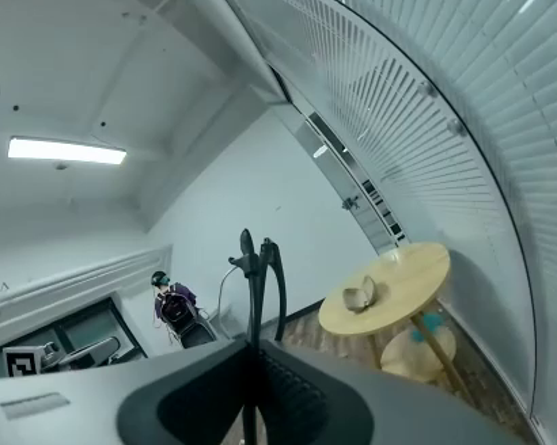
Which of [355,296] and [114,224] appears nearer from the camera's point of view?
[355,296]

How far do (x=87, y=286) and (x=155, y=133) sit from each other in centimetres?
241.7

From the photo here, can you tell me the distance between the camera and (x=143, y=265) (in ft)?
9.549

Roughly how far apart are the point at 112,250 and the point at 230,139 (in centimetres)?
250.4

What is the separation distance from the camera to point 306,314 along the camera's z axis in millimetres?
2675

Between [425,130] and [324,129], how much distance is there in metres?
2.113

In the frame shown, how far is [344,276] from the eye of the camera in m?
2.517

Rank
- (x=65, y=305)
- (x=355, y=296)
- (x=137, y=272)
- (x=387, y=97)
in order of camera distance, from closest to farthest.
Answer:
(x=387, y=97)
(x=355, y=296)
(x=65, y=305)
(x=137, y=272)

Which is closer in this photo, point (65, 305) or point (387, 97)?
point (387, 97)

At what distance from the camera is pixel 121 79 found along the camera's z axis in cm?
159.1

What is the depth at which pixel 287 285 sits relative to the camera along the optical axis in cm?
271.7

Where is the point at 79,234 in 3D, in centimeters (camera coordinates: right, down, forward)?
(-291.7, 11.6, 221.3)

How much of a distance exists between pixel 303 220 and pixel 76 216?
133.14 inches

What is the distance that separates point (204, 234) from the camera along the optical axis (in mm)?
2970

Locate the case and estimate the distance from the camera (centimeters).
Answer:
(359, 295), 80.9 centimeters

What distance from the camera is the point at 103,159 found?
1.659m

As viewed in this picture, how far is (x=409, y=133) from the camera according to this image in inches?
25.43

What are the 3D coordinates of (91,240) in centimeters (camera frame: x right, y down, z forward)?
(-279.2, 23.0, 234.5)
